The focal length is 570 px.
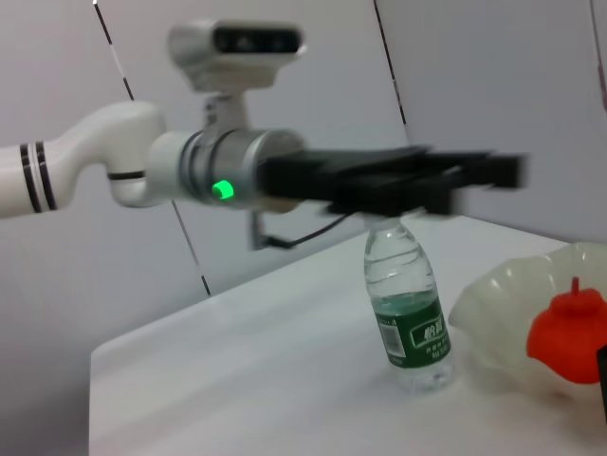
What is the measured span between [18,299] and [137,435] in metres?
0.360

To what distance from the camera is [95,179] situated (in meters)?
0.842

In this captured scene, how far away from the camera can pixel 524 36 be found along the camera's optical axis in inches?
25.91

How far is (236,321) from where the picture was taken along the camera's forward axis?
79.0cm

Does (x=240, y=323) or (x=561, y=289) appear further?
(x=240, y=323)

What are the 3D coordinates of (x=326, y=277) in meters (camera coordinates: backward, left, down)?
(-0.844, -0.025, 0.071)

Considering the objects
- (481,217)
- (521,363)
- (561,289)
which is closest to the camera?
(521,363)

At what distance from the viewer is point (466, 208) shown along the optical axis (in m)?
0.905

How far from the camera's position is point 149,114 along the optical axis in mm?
495

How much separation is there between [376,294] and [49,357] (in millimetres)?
592

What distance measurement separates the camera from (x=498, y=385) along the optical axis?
49.8 centimetres

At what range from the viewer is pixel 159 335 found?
2.712ft

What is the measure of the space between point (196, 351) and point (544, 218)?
0.481m

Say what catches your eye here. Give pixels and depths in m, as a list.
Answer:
- bottle (411, 310): 0.490 m
- fruit plate (493, 313): 0.549 m
- orange (568, 328): 0.448 m

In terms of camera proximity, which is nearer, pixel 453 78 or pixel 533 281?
pixel 533 281

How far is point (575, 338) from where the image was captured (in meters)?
0.441

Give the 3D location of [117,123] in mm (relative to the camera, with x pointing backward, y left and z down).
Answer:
(-484, 161, -89)

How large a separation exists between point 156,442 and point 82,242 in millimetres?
386
